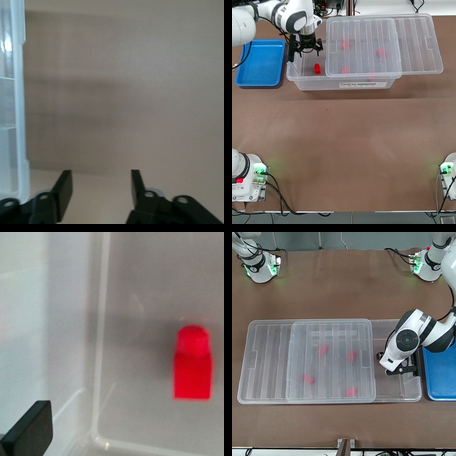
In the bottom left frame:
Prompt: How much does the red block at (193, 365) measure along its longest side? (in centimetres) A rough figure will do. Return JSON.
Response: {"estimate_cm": 6}

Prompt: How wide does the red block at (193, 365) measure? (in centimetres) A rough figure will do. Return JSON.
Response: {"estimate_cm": 3}

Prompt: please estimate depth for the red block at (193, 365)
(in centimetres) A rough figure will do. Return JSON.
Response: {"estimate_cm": 23}

